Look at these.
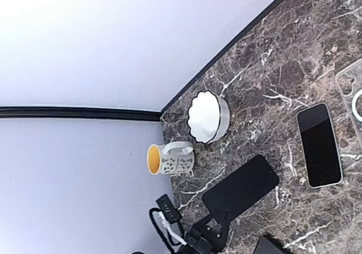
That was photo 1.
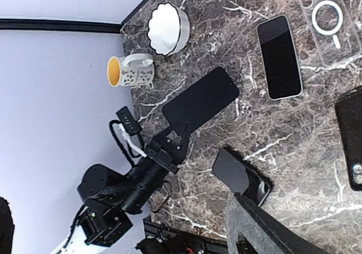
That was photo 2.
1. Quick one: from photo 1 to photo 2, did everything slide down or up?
up
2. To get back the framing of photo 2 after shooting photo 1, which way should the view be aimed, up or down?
down
